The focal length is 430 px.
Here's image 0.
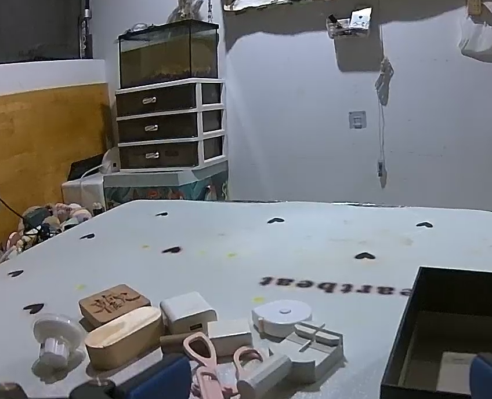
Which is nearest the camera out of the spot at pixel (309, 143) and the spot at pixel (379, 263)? the spot at pixel (379, 263)
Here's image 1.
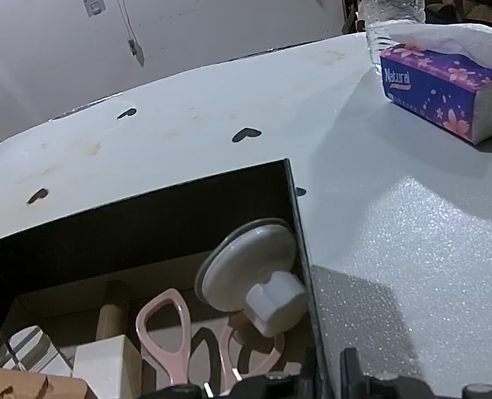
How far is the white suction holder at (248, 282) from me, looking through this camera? 0.19 meters
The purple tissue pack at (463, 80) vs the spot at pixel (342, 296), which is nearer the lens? the spot at pixel (342, 296)
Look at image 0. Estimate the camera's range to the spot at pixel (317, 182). 1.43 meters
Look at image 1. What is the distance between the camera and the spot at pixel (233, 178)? 0.20 meters
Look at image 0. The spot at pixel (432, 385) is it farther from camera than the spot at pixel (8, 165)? no
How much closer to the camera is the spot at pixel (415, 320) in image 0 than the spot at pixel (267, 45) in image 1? 0.79 meters
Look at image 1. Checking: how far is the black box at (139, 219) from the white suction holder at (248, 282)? 0.07 meters
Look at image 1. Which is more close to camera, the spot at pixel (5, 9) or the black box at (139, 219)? the black box at (139, 219)
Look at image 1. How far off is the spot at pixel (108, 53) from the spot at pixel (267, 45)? 0.45 meters
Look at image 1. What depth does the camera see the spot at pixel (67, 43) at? 1.12 meters
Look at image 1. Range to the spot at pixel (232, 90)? 0.50 meters
